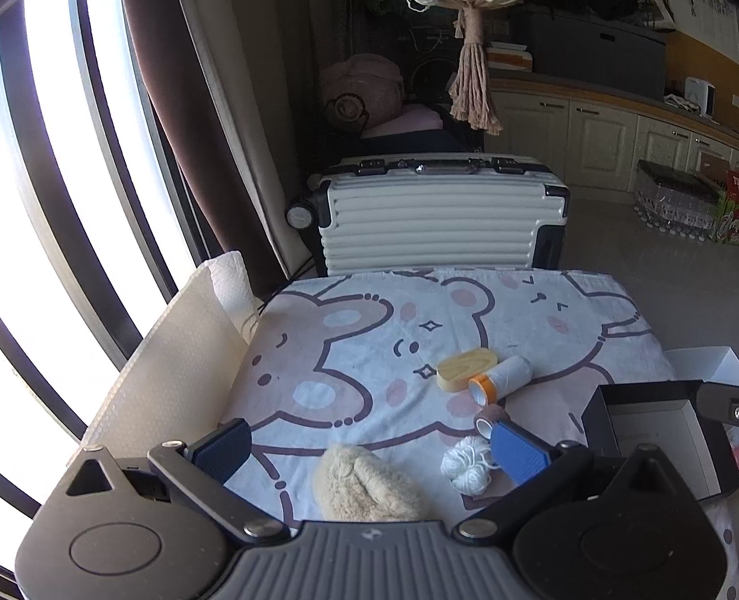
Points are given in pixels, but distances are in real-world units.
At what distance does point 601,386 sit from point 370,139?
2.321ft

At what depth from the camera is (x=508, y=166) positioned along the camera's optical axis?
2.179 feet

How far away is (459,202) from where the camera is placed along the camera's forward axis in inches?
24.81

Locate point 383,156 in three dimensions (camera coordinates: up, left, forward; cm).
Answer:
(32.4, -3.0, 77.4)

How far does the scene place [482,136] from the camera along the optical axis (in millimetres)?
1306

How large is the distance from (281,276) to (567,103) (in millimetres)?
1302

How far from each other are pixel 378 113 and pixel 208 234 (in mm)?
476

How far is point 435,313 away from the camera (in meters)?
0.62

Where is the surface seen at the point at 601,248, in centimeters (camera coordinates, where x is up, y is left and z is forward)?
(20.2, -80.8, 108.0)

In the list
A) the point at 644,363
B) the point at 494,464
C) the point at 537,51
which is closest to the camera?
the point at 494,464

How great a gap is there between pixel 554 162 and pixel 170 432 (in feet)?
5.22

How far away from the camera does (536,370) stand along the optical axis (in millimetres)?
491

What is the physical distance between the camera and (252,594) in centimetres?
3.8

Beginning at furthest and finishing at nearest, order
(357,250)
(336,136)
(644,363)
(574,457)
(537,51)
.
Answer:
(537,51) → (336,136) → (357,250) → (644,363) → (574,457)

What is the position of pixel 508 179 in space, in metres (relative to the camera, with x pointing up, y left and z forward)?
(0.231, -0.259, 0.622)

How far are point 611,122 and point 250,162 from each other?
145.9 cm

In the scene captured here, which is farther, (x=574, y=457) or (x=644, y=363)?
(x=644, y=363)

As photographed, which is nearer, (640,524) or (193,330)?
(640,524)

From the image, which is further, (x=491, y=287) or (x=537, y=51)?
(x=537, y=51)

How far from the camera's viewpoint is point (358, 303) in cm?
66.3

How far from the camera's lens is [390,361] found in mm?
542

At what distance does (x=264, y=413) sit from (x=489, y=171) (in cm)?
58.6

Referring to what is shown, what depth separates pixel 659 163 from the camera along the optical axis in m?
1.20
